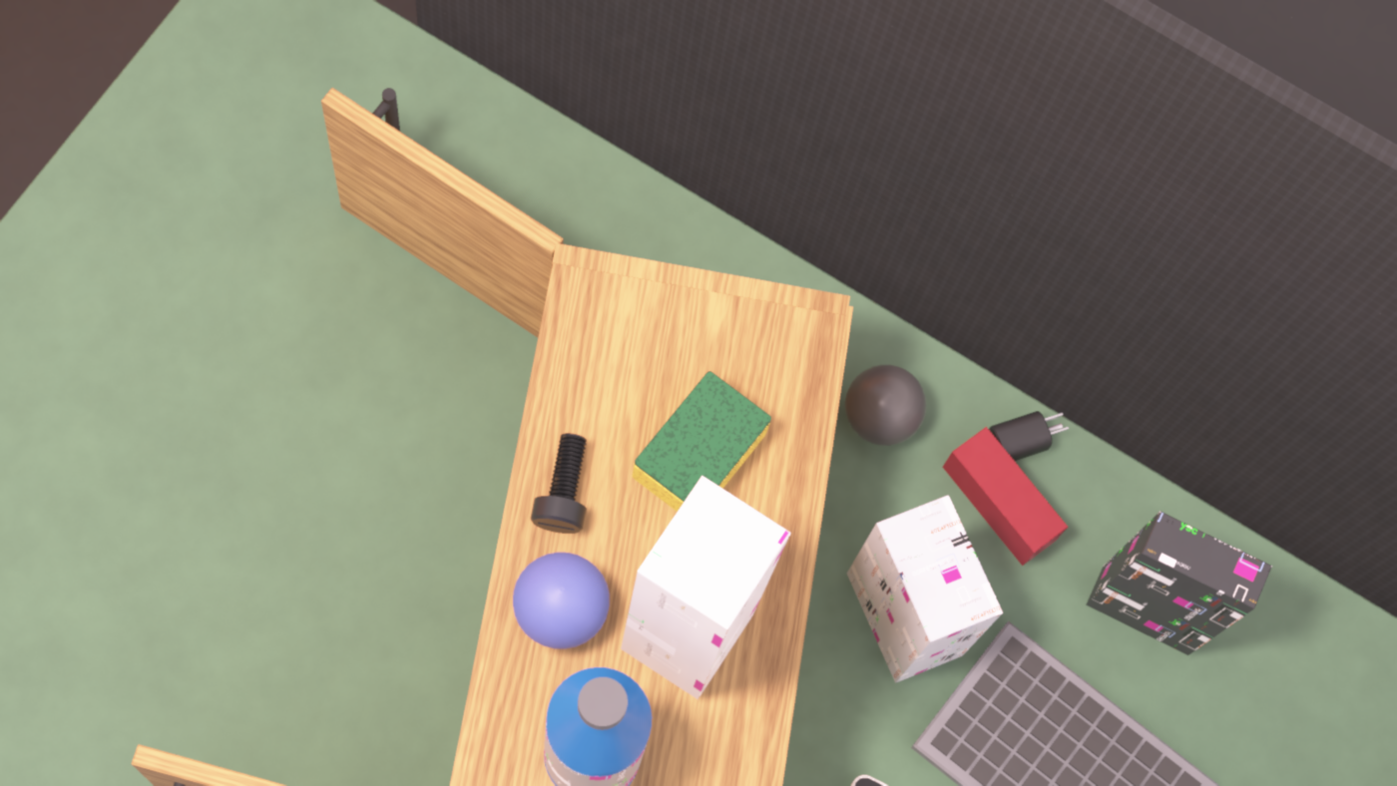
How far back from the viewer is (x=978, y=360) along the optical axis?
2.48 meters

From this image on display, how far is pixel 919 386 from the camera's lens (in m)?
1.79

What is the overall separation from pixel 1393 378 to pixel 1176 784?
48.5cm

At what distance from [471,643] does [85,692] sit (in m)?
0.30

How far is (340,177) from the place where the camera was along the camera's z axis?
178.7cm

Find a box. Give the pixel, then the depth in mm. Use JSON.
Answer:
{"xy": [700, 587], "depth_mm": 1330}

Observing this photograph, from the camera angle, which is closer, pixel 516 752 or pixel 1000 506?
pixel 516 752

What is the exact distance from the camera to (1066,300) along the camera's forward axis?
7.325ft

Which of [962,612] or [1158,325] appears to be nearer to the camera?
[962,612]

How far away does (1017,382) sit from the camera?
2468 mm

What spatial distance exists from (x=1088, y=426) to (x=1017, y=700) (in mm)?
761

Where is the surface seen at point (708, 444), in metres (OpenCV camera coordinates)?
(0.007, 0.036, 1.558)

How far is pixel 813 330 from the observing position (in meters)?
1.63

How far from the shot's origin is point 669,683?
154.1 cm

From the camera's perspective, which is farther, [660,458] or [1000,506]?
[1000,506]

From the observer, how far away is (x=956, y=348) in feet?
8.15

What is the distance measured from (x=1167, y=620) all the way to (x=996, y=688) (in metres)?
0.14

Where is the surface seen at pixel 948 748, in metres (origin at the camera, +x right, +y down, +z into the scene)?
(0.197, 0.280, 1.735)

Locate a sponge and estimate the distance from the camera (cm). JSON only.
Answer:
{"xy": [700, 441], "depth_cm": 155.9}
